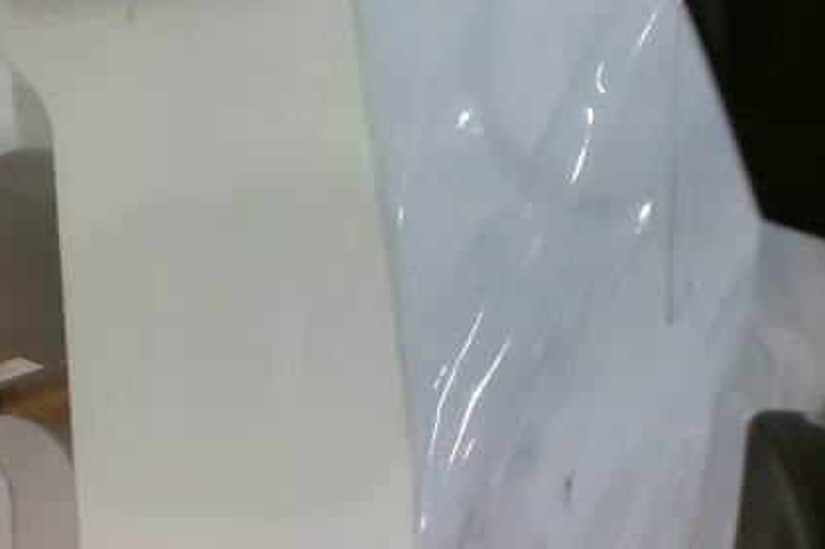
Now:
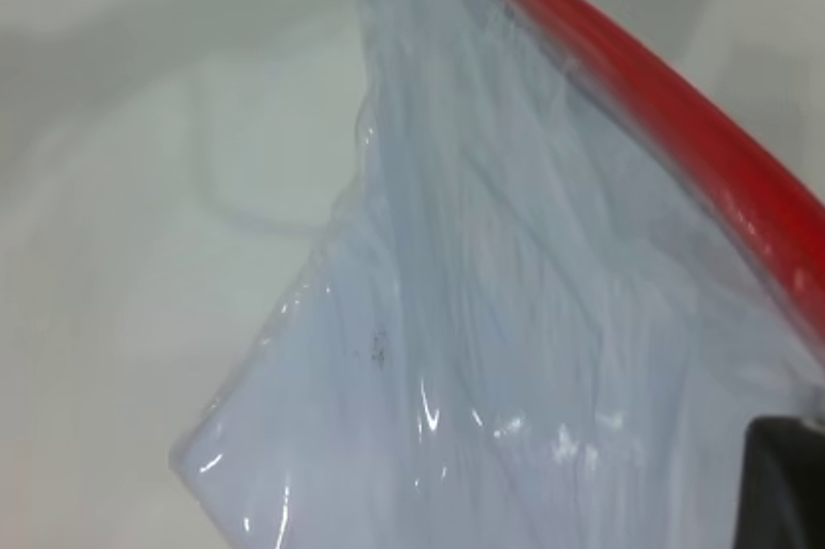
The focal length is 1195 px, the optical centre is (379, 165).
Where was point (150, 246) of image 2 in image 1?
[485, 124]
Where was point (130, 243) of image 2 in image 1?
[458, 109]
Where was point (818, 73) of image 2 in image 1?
out of view
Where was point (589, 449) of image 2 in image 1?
out of view
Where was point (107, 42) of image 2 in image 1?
out of view
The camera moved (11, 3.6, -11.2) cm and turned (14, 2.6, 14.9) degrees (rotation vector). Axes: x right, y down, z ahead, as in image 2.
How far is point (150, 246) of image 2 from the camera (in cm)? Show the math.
Match in image 1: (485, 124)
Lens distortion: small
Corrected for the turn = (485, 124) rotated by (-14, -2.6, -14.9) degrees = (456, 397)
Parallax in x = 456 − 150 = 306 px
Pixels from centre = 456 − 379 = 77 px
Depth = (focal length × move right − pixels from centre × move ahead) / parallax = (1195 × 11 − 77 × (-11.2)) / 306 = (13145 − (-862.4)) / 306 = 14007.4 / 306 = 45.8 cm
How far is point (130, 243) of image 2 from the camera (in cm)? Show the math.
Match in image 1: (458, 109)
Lens distortion: small
Corrected for the turn = (458, 109) rotated by (-14, -2.6, -14.9) degrees = (426, 389)
Parallax in x = 426 − 130 = 296 px
Pixels from centre = 426 − 379 = 47 px
Depth = (focal length × move right − pixels from centre × move ahead) / parallax = (1195 × 11 − 47 × (-11.2)) / 296 = (13145 − (-526.4)) / 296 = 13671.4 / 296 = 46.2 cm
